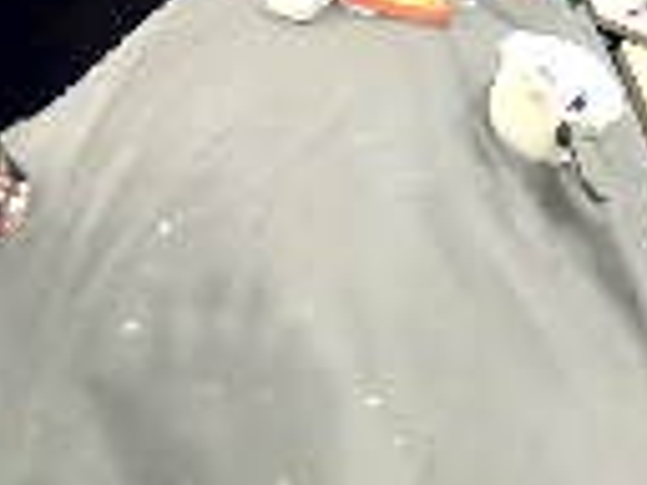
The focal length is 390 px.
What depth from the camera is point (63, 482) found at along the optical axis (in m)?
0.22

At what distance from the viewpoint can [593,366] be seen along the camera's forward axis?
271mm

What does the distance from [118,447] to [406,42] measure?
509mm

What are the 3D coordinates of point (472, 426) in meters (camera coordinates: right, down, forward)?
(0.109, 0.133, 0.250)

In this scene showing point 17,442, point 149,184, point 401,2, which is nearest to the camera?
point 17,442

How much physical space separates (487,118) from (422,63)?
0.347 feet

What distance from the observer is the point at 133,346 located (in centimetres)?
27.4

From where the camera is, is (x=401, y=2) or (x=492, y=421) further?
(x=401, y=2)

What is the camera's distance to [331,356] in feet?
0.91

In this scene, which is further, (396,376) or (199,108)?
(199,108)

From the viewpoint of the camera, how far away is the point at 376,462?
0.24m

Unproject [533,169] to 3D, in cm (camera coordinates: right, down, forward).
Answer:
(20.8, -8.1, 36.3)

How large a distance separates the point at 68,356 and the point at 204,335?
0.375 ft

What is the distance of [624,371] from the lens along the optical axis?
0.27 meters

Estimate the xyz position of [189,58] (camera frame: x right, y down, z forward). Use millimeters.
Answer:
(-154, -215, 427)

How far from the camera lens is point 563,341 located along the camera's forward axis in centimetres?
28.3

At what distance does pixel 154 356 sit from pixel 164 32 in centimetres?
40.1

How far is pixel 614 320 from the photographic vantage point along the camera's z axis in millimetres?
290

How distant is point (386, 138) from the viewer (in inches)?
14.78

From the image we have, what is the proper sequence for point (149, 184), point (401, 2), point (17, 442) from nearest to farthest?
point (17, 442), point (149, 184), point (401, 2)

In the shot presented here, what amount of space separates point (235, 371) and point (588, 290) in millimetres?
312

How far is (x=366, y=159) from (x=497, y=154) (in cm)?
13.5

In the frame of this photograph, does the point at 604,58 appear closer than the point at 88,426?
No
